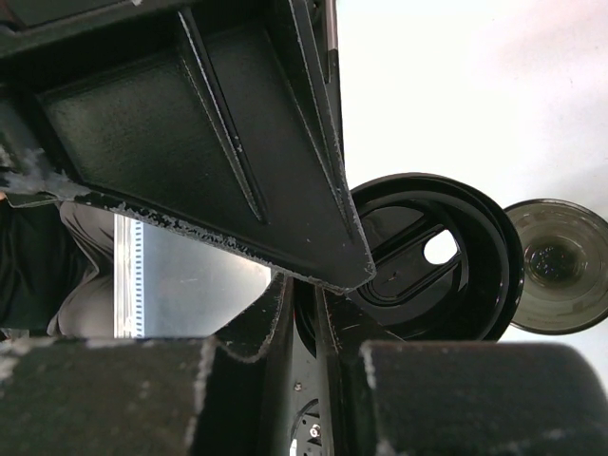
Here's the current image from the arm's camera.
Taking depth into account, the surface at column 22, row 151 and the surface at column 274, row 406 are 6.9 centimetres apart.
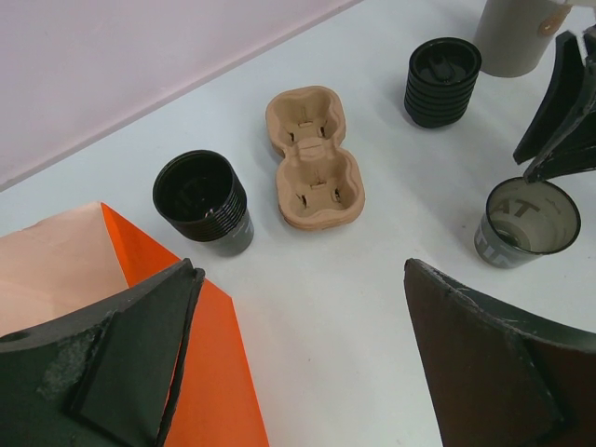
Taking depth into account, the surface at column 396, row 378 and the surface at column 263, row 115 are 42.6 centimetres apart.
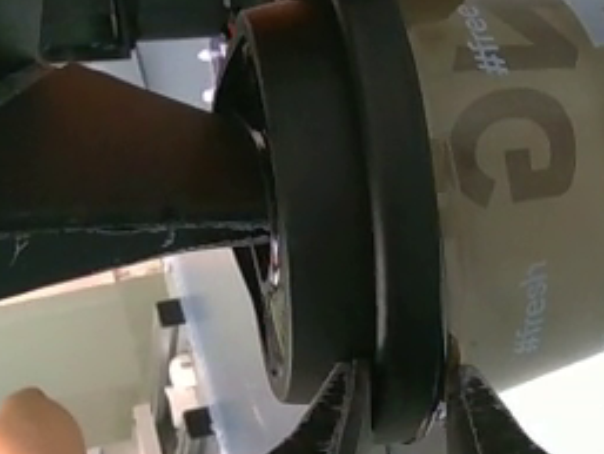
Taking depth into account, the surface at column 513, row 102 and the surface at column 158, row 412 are 105.3 centimetres apart.
